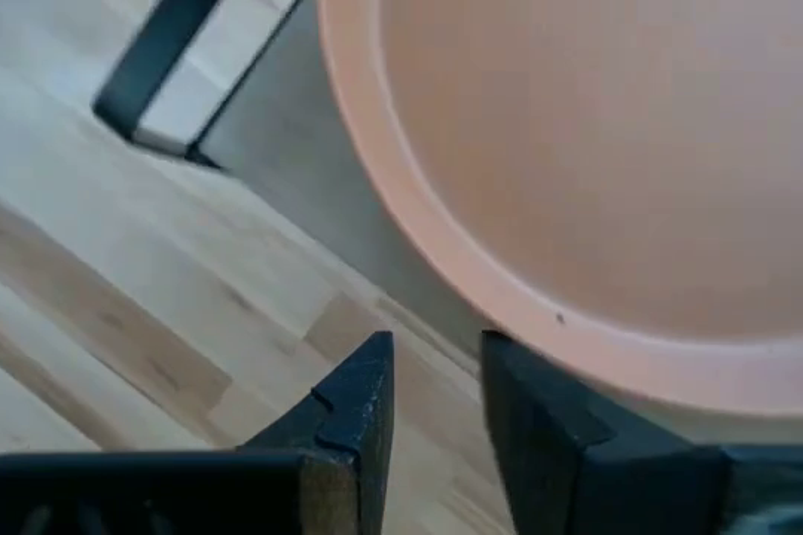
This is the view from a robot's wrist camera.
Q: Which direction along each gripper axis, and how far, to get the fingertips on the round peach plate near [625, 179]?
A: 4.5 centimeters right; 3.5 centimeters up; 2.2 centimeters forward
